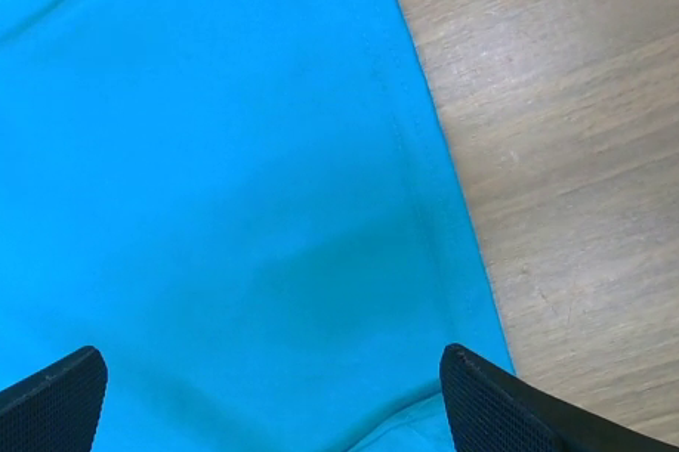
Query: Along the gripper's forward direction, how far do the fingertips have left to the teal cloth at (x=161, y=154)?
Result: Approximately 4.1 inches
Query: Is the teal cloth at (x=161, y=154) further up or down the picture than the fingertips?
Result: Up
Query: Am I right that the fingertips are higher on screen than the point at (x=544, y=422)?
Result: Yes
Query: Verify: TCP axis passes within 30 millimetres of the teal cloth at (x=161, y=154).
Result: No
